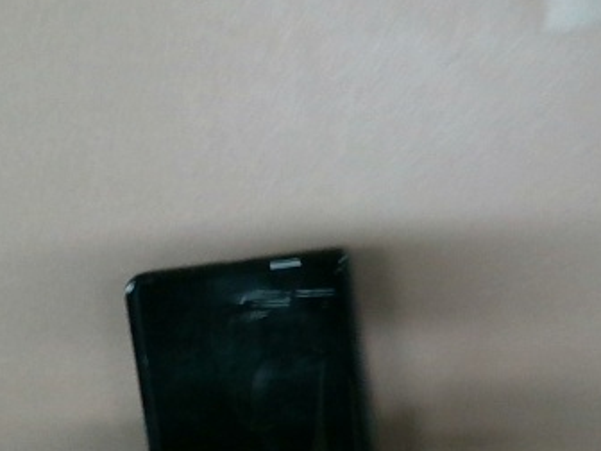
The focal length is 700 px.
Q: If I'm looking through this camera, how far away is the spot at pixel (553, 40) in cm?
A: The spot at pixel (553, 40) sits about 20 cm away.
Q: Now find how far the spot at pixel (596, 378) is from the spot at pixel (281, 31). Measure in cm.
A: Close to 15 cm.
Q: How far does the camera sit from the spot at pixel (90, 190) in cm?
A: The depth is 23 cm.
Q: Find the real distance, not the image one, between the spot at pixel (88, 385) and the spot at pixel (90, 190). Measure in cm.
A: approx 6 cm
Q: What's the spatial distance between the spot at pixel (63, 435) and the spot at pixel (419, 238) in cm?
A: It's about 13 cm.
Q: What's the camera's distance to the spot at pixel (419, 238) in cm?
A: The spot at pixel (419, 238) sits about 21 cm away.
